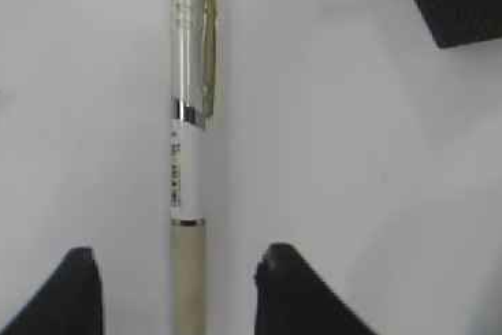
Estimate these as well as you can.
Relative to where the jaws point in the wrist view, the pen seen at (194,3) is 0.017 metres up.
The gripper's remaining advance to be level with the pen seen at (194,3) is 0.123 metres.
